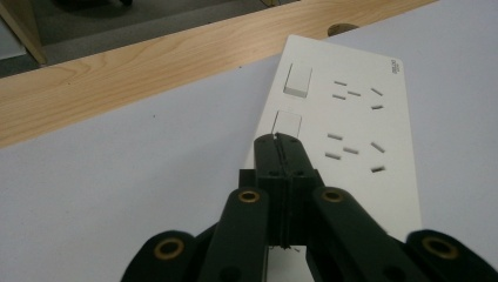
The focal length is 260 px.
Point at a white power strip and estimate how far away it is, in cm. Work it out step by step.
Pixel: (336, 106)
Edge pixels: (265, 104), (412, 154)
Span in the image = sqrt((412 - 265)^2 + (154 - 104)^2) = 155 px
Real span: about 8.4 cm
Depth = focal length * real span / span in the image = 260 * 8.4 / 155 = 14.1 cm
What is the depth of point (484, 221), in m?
0.142
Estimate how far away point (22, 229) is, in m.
0.125
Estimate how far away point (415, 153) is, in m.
0.166
